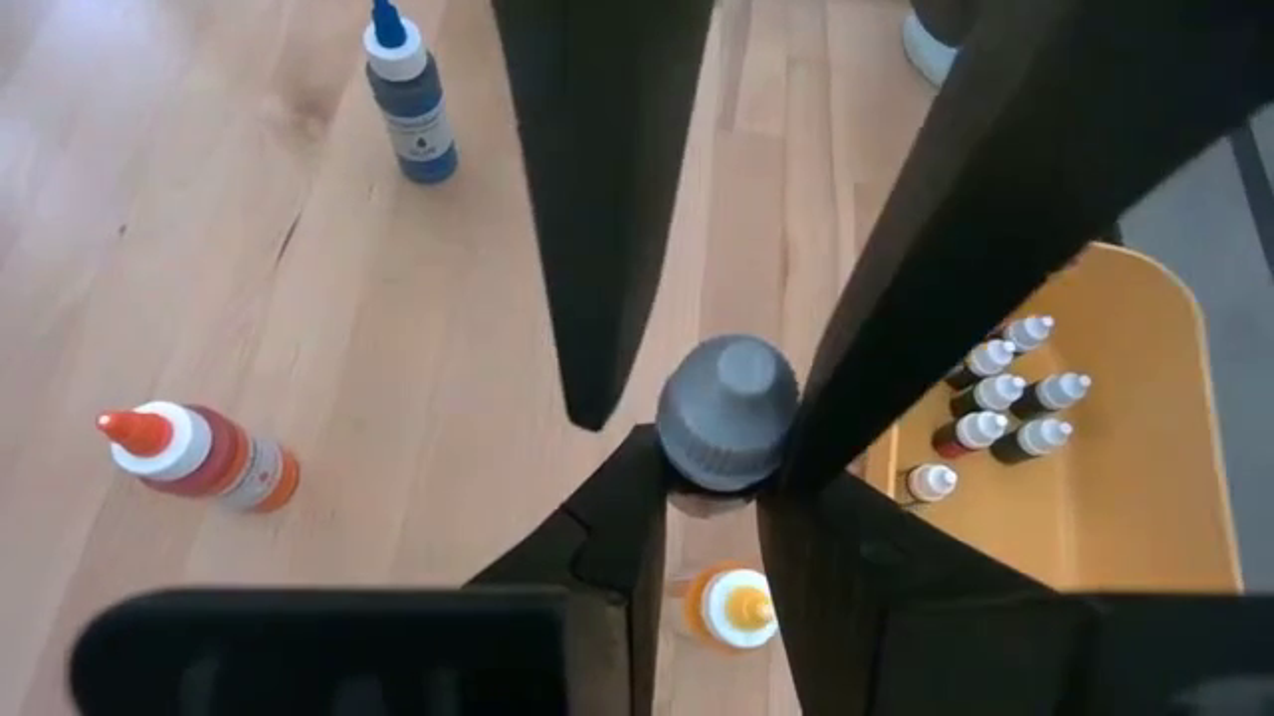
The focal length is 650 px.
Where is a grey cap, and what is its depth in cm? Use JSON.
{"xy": [727, 410], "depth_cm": 7.6}
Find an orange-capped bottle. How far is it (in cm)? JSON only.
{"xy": [192, 456], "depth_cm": 23.7}
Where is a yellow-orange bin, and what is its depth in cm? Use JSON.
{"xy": [1125, 500], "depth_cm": 32.2}
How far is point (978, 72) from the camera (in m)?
0.057
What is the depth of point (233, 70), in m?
0.399
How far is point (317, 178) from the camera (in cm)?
37.9
